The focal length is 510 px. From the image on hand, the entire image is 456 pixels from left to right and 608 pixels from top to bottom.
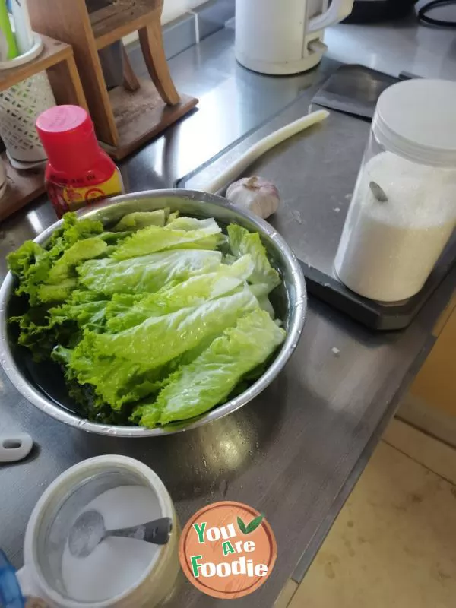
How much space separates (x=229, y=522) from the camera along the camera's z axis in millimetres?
536

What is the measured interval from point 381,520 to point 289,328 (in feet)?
3.16

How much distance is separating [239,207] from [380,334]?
0.86 feet

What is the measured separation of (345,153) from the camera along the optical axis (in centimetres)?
92

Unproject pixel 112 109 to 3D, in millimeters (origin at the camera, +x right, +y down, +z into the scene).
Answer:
(-222, -374, 969)

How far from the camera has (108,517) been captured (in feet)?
1.62

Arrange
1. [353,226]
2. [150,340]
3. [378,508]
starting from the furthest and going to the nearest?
[378,508]
[353,226]
[150,340]

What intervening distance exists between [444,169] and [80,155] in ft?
1.44

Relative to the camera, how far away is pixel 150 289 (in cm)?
61

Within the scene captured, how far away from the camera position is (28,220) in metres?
0.84

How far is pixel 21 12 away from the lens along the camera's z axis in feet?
2.29

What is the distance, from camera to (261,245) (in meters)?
0.66

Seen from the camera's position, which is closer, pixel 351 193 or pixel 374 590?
pixel 351 193

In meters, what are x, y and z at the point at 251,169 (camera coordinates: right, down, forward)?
(0.04, -0.24, 0.89)

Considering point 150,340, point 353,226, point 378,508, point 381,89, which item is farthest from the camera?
point 378,508

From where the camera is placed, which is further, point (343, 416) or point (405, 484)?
point (405, 484)

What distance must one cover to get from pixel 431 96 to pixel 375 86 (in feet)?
1.85

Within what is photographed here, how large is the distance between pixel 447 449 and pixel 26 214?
1233 millimetres

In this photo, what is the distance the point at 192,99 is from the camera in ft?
3.39

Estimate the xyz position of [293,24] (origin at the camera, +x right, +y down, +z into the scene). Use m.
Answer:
(0.13, -0.55, 0.99)

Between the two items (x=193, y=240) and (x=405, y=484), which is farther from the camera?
(x=405, y=484)

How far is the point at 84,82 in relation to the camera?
0.84 meters

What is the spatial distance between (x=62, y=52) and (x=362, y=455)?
695mm
